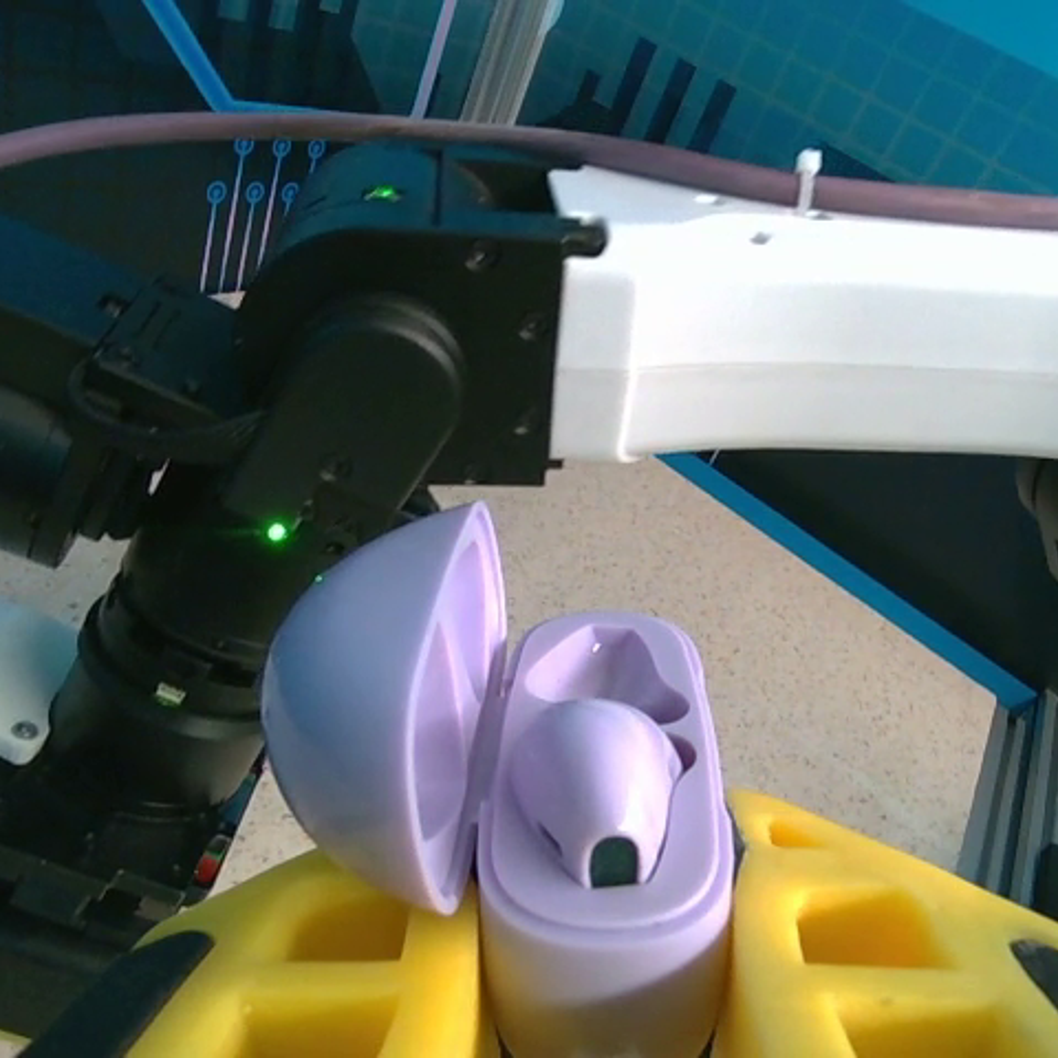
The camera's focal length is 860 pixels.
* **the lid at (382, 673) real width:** 0.7 inches
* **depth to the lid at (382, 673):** 2.5 inches
